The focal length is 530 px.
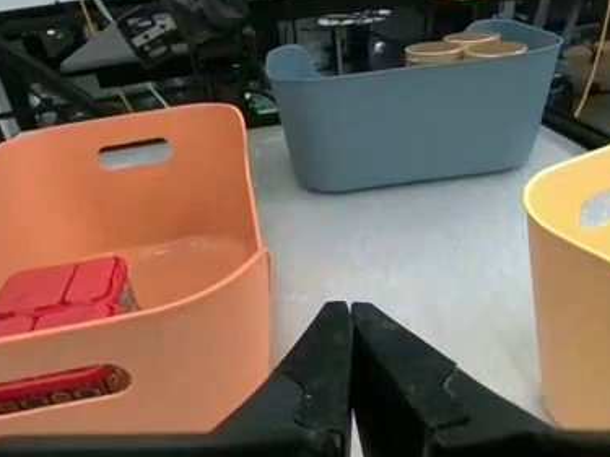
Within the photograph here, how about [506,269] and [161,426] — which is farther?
[506,269]

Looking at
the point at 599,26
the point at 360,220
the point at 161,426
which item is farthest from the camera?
the point at 599,26

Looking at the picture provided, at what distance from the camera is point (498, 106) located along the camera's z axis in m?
0.466

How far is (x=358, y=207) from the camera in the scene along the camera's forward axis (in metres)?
0.501

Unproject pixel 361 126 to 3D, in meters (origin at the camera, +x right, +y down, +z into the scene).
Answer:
(0.050, -0.090, 0.464)

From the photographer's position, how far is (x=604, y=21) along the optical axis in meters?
2.604

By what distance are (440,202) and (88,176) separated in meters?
0.309

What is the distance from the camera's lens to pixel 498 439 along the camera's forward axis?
43 mm

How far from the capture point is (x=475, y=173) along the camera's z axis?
1.684ft

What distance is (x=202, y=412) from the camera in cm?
22.2

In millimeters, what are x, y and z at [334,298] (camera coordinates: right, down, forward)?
(21, 51, 384)

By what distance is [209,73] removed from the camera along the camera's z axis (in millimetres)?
716

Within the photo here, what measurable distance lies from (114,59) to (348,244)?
0.825 meters

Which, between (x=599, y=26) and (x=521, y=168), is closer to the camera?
(x=521, y=168)

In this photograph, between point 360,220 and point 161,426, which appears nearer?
point 161,426

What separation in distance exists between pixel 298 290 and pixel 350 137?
155 millimetres

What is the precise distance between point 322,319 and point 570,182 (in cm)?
19.7

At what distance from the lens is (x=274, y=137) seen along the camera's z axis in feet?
2.321

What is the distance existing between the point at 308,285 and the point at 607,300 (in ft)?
0.786

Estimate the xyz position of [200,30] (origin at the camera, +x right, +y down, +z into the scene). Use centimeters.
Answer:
(-10.3, -19.6, 52.0)

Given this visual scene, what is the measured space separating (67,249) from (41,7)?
123.77 inches

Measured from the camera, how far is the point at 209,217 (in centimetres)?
45.5

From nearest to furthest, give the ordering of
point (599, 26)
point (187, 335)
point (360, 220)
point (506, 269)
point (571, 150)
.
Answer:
point (187, 335) → point (506, 269) → point (360, 220) → point (571, 150) → point (599, 26)
